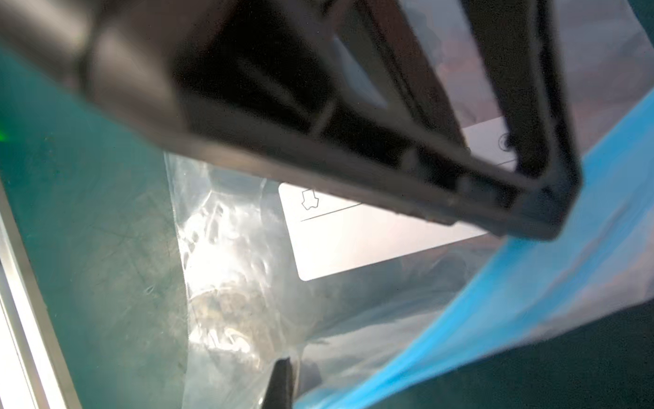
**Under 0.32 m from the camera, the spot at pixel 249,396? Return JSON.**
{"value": true}

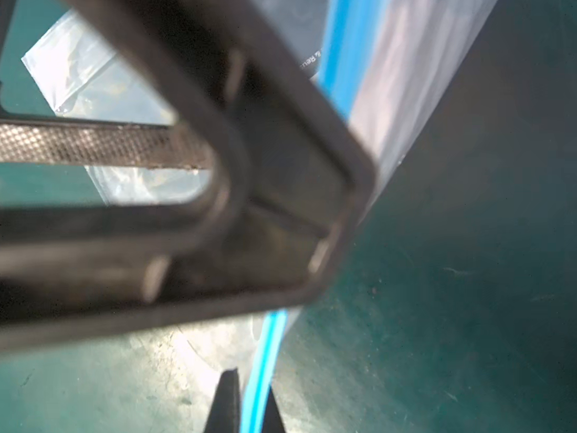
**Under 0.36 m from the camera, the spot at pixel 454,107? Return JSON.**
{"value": true}

